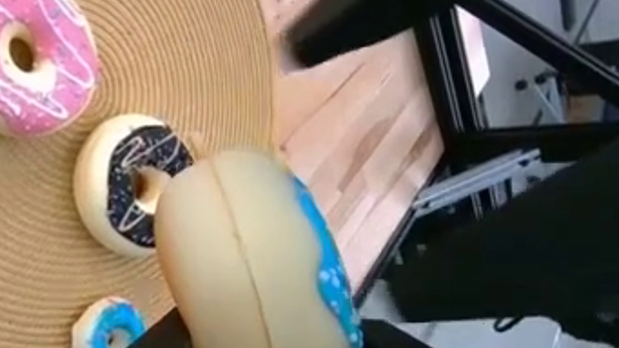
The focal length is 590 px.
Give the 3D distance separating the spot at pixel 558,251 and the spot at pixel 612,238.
Just about 1.0 centimetres.
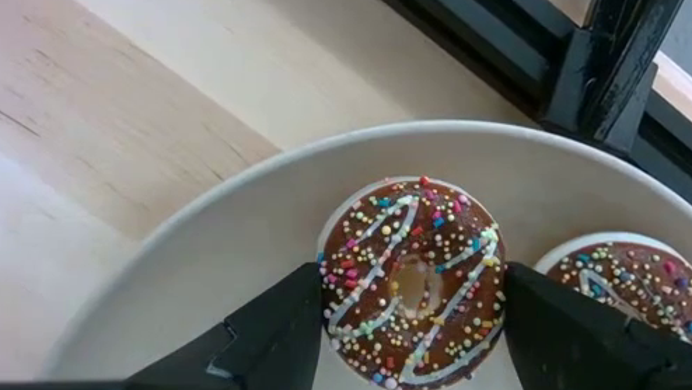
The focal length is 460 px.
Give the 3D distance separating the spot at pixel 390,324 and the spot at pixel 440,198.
Just about 2.8 centimetres.
